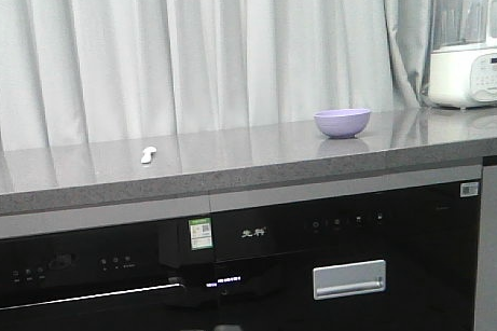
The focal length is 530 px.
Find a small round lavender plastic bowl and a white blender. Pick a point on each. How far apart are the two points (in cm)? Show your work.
Small round lavender plastic bowl: at (341, 123), depth ~ 123.5 cm
White blender: at (472, 58), depth ~ 148.5 cm
Gap across the image ~ 47.9 cm
Depth gap = 148.5 - 123.5 = 25.0 cm
Distance = sqrt(gap across the image**2 + depth gap**2) = sqrt(47.9**2 + 25.0**2) = 54.0 cm
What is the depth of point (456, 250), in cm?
118.9
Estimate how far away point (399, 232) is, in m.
1.160
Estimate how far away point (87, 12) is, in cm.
153.5
